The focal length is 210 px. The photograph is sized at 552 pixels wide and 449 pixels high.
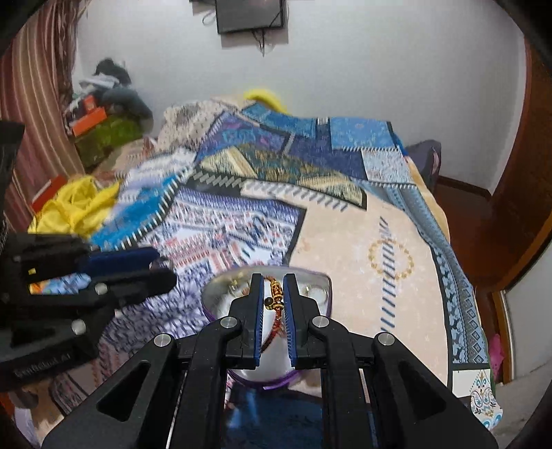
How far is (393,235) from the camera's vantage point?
0.717ft

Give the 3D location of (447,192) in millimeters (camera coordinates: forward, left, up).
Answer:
(1221, -1407, 279)

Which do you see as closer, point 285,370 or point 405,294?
point 285,370

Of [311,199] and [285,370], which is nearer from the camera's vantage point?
[285,370]

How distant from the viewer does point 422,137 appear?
1088 mm

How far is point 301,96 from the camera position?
1.130 meters

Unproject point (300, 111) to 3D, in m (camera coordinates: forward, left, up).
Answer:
(1.202, -0.200, 0.746)

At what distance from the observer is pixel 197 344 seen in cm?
6.4

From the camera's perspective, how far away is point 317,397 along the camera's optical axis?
109 mm

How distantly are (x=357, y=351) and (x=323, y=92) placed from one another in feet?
4.505

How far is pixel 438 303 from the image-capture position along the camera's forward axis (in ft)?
0.483

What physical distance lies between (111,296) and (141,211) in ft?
0.669

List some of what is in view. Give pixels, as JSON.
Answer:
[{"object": "bracelet", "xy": [276, 294]}]

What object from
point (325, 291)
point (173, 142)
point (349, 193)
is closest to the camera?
point (325, 291)

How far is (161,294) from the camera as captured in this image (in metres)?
0.111

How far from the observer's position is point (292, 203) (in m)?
0.249

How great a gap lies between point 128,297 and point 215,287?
0.082 metres

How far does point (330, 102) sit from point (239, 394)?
4.599ft
